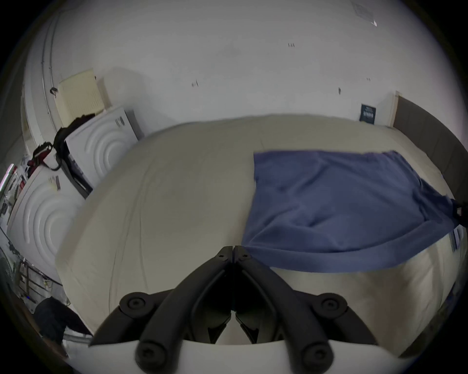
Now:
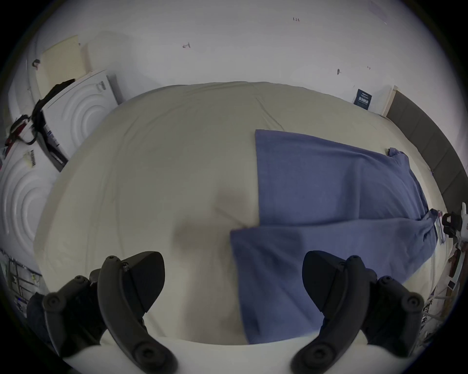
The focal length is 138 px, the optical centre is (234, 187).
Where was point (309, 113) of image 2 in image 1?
[308, 128]
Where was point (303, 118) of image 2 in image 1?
[302, 135]
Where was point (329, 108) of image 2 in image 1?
[329, 118]
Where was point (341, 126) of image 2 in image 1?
[343, 136]
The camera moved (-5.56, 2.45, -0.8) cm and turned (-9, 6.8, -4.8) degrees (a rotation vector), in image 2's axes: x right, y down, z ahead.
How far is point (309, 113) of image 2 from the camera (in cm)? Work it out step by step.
Same point in image 1: (308, 128)
Lens distortion: too large to triangulate
Depth ≈ 52.6 cm
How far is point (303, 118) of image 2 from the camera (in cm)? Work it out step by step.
Same point in image 1: (302, 135)
Lens distortion: too large to triangulate
Depth ≈ 48.3 cm
